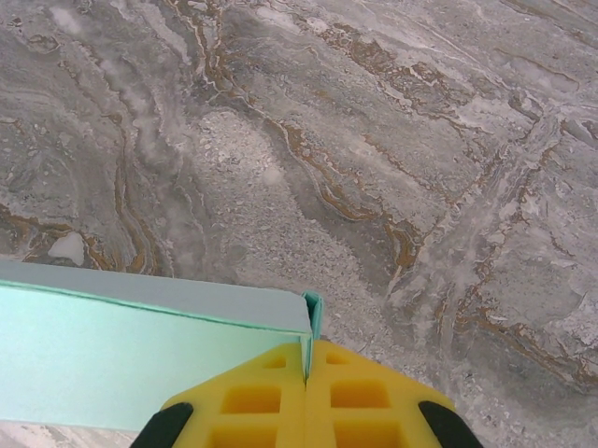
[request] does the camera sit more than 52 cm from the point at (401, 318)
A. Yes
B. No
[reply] B.
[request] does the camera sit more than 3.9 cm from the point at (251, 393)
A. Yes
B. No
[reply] A.
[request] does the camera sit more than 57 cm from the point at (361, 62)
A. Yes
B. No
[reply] B.
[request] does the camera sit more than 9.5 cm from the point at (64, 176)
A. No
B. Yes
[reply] B.
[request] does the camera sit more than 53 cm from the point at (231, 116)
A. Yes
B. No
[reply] B.
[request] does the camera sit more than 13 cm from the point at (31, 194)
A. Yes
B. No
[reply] A.
